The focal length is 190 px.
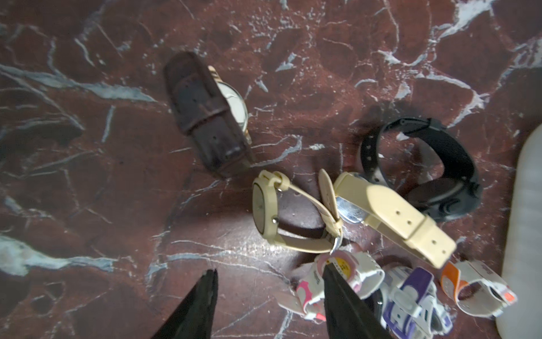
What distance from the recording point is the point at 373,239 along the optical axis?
162 mm

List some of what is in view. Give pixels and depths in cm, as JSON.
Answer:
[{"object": "wider cream strap", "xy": [394, 217], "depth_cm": 9.3}, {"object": "pink-and-white watch", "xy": [367, 272], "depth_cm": 13.5}, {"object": "cream watch", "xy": [264, 205], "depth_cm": 10.8}, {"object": "black watch", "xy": [435, 173], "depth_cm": 16.3}]

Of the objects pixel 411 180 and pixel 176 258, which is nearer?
pixel 176 258

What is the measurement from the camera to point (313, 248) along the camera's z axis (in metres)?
0.135

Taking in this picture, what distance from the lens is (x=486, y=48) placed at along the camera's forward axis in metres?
0.154

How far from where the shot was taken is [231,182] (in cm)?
13.3

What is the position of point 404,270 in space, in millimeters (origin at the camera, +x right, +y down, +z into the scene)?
(111, 79, 160)

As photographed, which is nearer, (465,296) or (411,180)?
(411,180)

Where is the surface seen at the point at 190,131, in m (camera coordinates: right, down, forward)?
(-0.028, -0.012, 0.066)

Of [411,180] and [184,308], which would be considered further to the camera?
[411,180]

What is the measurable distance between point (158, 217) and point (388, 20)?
8.10 inches

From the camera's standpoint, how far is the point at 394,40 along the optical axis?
140mm

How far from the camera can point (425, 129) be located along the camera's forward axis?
0.437 feet

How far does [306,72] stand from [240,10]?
0.180ft

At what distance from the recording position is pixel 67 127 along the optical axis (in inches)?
4.37

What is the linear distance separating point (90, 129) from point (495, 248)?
0.349 metres

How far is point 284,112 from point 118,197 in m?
0.120

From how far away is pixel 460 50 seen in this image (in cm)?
15.1
